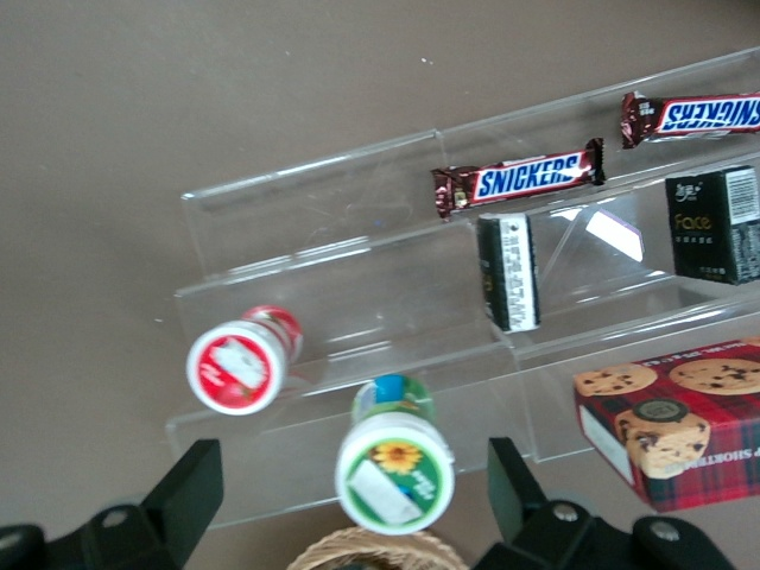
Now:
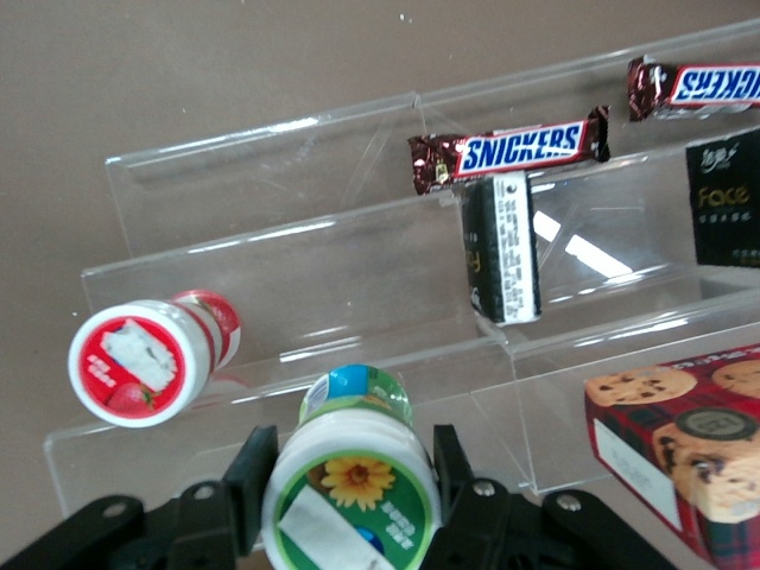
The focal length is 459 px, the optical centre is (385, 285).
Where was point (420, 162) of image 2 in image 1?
[442, 189]
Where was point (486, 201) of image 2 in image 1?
[494, 237]
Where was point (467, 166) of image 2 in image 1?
[481, 193]
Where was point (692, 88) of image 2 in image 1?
[677, 119]
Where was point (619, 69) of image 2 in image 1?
[616, 98]
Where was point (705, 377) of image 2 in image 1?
[664, 373]
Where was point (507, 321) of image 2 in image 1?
[513, 329]
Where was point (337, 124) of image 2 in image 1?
[371, 155]
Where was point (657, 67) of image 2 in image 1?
[646, 102]
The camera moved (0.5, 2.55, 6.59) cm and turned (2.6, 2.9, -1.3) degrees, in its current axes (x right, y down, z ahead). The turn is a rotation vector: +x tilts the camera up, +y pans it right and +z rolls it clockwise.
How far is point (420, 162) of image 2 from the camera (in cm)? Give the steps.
Match in image 1: (442, 189)
Lens distortion: small
With the camera's turn undone = (442, 189) rotated by (-2.6, -2.9, 1.3) degrees = (420, 212)
Disparity in y = 212 - 162 = 50 px
Pixels from centre = 212 - 285 = -73 px
Depth = (focal length * move down - pixels from centre * move ahead) / disparity = (459 * 2.55 - (-73) * 6.59) / 50 = (1170.45 - (-481.07)) / 50 = 1651.52 / 50 = 33.0 cm
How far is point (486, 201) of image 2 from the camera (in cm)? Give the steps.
Match in image 1: (494, 237)
Lens distortion: small
With the camera's turn undone = (494, 237) rotated by (-2.6, -2.9, 1.3) degrees = (470, 261)
Disparity in y = 261 - 201 = 60 px
Pixels from centre = 261 - 285 = -24 px
Depth = (focal length * move down - pixels from centre * move ahead) / disparity = (459 * 2.55 - (-24) * 6.59) / 60 = (1170.45 - (-158.16)) / 60 = 1328.61 / 60 = 22.1 cm
